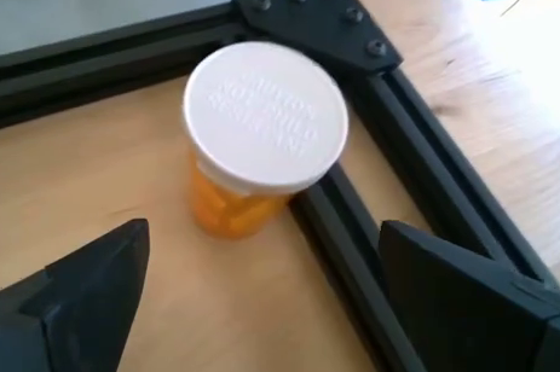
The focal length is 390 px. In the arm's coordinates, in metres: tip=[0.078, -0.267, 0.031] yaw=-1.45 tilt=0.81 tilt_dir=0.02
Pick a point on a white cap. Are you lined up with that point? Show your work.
White cap: at (265, 112)
Going straight down, the gripper lands at: (246, 266)
Offset right in the image ≈ -0.003 m
Offset up in the image ≈ 0.028 m
Image right, in the arm's axes = (cos(yaw), sin(yaw)) = (cos(-1.45), sin(-1.45)) = (0.121, -0.993)
Image up, in the arm's axes = (-sin(yaw), cos(yaw)) = (0.993, 0.121)
Move = offset right × image right + offset up × image up = -0.003 × (0.121, -0.993) + 0.028 × (0.993, 0.121) = (0.027, 0.006) m
New position = tip + move = (0.078, -0.267) + (0.027, 0.006) = (0.105, -0.261) m
Distance to move = √(0.027² + 0.006²) = 0.028 m
Lined up (within 0.02 m)? 0.028 ≥ 0.02, so no
